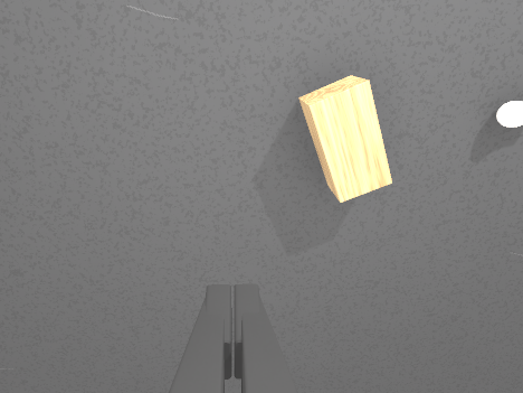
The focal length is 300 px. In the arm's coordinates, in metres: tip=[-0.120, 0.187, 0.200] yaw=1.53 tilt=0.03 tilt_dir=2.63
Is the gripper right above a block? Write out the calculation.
Block: pixel (348, 137)
Where the gripper would land: (229, 168)
Offset right in the picture ≈ 0.079 m
Offset up in the picture ≈ 0.035 m
Picture right, in the arm's axes = (cos(yaw), sin(yaw)) = (cos(1.53), sin(1.53)) = (0.041, 0.999)
Picture up, in the arm's axes = (-sin(yaw), cos(yaw)) = (-0.999, 0.041)
Move = offset right × picture right + offset up × picture up = 0.079 × (0.041, 0.999) + 0.035 × (-0.999, 0.041) = (-0.032, 0.080) m
New position = tip + move = (-0.120, 0.187) + (-0.032, 0.080) = (-0.152, 0.267) m
Distance to move = √((-0.032)² + 0.080²) = 0.086 m
Lined up (within 0.02 m)? 0.086 ≥ 0.02, so no
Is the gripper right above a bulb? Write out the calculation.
Bulb: pixel (514, 113)
Where the gripper would land: (229, 168)
Offset right in the picture ≈ 0.203 m
Offset up in the picture ≈ 0.048 m
Picture right, in the arm's axes = (cos(yaw), sin(yaw)) = (cos(1.53), sin(1.53)) = (0.041, 0.999)
Picture up, in the arm's axes = (-sin(yaw), cos(yaw)) = (-0.999, 0.041)
Move = offset right × picture right + offset up × picture up = 0.203 × (0.041, 0.999) + 0.048 × (-0.999, 0.041) = (-0.040, 0.205) m
New position = tip + move = (-0.120, 0.187) + (-0.040, 0.205) = (-0.160, 0.392) m
Distance to move = √((-0.040)² + 0.205²) = 0.209 m
Lined up (within 0.02 m)? 0.209 ≥ 0.02, so no
